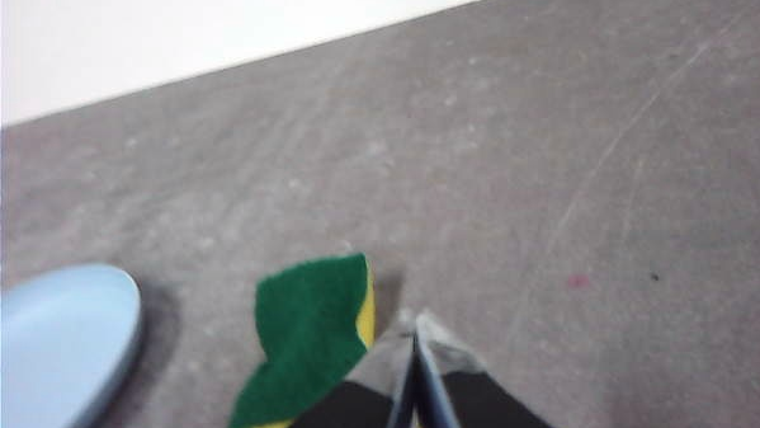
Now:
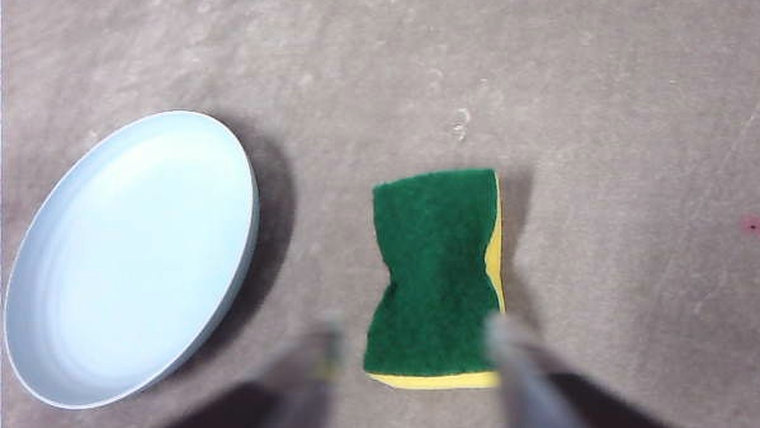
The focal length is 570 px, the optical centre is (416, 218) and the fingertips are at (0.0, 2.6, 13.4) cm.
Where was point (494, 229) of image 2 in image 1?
[365, 299]
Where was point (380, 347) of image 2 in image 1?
[247, 403]
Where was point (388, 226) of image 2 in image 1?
[268, 309]
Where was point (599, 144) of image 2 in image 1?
[454, 248]
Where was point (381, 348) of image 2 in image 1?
[248, 404]
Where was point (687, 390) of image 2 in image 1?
[544, 408]
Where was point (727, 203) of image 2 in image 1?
[555, 271]
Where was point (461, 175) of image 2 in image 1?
[336, 261]
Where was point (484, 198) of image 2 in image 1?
[355, 274]
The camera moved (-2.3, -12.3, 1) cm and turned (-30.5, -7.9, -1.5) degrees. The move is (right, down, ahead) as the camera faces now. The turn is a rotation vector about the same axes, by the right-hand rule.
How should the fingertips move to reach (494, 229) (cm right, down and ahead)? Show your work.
In image 1: (365, 299)
Lens distortion: small
With the camera's turn undone = (365, 299) rotated by (30.5, 7.9, 1.5) degrees = (447, -18)
Shift in y = -18 - 229 = -247 px
Pixels from centre = -18 - 218 = -236 px
Depth = (focal length * move down - pixels from centre * move ahead) / shift = (570 * (-12.3) - (-236) * 1) / (-247) = (-7011 - (-236)) / (-247) = -6775 / (-247) = 27.4 cm
Right of the camera = (x - centre x) * depth / focal length = (494 - 416) * 27.4 / 570 = 3.7 cm
Down from the camera = (y - centre y) * depth / focal length = (229 - 218) * 27.4 / 570 = 0.5 cm
Offset = (right, down, depth) - fingertips = (3.7, 0.5, 27.4) - (0.0, 2.6, 13.4) = (3.7, -2.1, 14.0) cm
Between the fingers? no
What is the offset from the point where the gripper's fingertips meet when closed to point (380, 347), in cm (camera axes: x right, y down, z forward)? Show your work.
In image 1: (247, 403)
Lens distortion: small
With the camera's turn undone = (247, 403) rotated by (30.5, 7.9, 1.5) degrees = (334, 87)
Shift in y = 87 - 347 = -260 px
Pixels from centre = 87 - 218 = -131 px
Depth = (focal length * move down - pixels from centre * move ahead) / shift = (570 * (-12.3) - (-131) * 1) / (-260) = (-7011 - (-131)) / (-260) = -6880 / (-260) = 26.5 cm
Right of the camera = (x - centre x) * depth / focal length = (380 - 416) * 26.5 / 570 = -1.7 cm
Down from the camera = (y - centre y) * depth / focal length = (347 - 218) * 26.5 / 570 = 6.0 cm
Offset = (right, down, depth) - fingertips = (-1.7, 6.0, 26.5) - (0.0, 2.6, 13.4) = (-1.7, 3.4, 13.1) cm
Between the fingers? no
